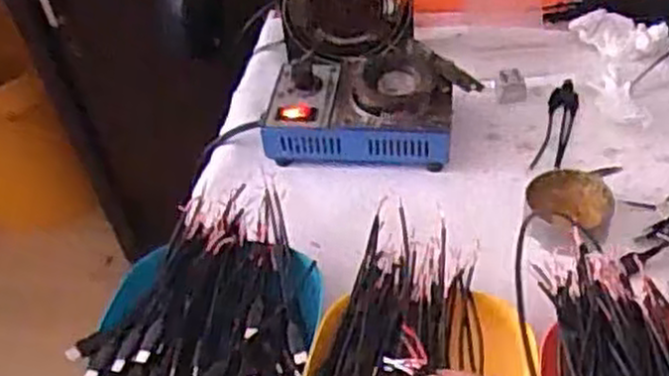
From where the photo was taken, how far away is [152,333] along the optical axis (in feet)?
1.620

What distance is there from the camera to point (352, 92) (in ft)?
2.094

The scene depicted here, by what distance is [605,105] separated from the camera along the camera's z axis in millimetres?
649

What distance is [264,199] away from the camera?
1.870 ft

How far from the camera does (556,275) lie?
47.8cm

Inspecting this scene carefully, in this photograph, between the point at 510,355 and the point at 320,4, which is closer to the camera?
the point at 510,355

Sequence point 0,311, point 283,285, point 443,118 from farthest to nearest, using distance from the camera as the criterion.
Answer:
point 0,311 → point 443,118 → point 283,285

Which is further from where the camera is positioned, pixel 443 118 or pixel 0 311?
pixel 0 311

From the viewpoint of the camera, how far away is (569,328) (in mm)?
456

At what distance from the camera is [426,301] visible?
0.495m

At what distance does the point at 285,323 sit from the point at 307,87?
235mm

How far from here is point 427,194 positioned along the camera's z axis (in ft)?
2.016

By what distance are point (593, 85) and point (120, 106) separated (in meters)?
0.615

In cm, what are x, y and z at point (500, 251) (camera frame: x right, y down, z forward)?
(12.1, 4.6, 56.3)

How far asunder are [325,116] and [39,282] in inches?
46.09

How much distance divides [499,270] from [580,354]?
0.118 meters

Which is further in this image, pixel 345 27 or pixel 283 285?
pixel 345 27

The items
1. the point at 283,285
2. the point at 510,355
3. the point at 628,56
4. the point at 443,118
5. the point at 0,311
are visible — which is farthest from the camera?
the point at 0,311

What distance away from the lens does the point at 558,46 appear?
71.3 centimetres

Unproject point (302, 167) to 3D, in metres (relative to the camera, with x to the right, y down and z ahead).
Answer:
(-0.025, -0.017, 0.639)

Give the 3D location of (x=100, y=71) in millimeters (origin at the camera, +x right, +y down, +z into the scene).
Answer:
(-288, -143, 1006)

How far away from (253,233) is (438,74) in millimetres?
205

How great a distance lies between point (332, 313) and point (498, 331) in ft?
0.344
